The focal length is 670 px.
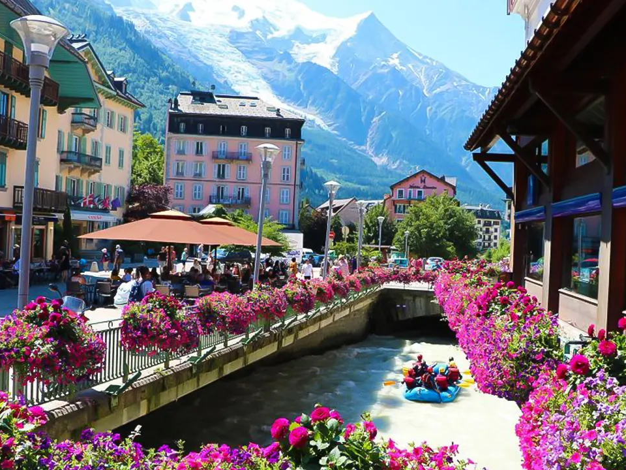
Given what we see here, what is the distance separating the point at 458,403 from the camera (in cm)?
2116

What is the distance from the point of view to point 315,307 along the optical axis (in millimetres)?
22145

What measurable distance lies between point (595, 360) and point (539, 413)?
1417 mm

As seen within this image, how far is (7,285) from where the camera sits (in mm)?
24194

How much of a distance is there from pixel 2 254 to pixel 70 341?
24.5 meters

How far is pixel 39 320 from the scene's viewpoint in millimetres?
8269

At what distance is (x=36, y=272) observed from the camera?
26.0 m

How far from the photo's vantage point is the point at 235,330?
49.3 feet

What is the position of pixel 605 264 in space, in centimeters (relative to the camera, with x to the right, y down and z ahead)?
(530, 54, 1183)

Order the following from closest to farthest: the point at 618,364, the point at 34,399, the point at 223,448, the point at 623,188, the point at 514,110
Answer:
the point at 223,448, the point at 618,364, the point at 34,399, the point at 623,188, the point at 514,110

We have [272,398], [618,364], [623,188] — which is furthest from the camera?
[272,398]

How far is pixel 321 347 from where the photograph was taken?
90.7ft

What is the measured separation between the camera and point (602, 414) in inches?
186

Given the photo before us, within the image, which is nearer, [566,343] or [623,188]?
[566,343]

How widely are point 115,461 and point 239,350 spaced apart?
34.4 ft

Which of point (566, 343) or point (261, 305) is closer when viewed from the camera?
point (566, 343)

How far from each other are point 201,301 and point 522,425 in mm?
9047

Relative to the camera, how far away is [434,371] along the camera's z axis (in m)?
22.1

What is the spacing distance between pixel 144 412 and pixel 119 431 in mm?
1375

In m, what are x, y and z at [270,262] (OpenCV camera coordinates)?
(-2.02, 1.34, 32.65)

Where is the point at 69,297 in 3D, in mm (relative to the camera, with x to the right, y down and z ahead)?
(-5179, 1342, 14615)

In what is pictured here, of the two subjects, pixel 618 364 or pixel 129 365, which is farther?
pixel 129 365

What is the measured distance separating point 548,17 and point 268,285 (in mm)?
11220
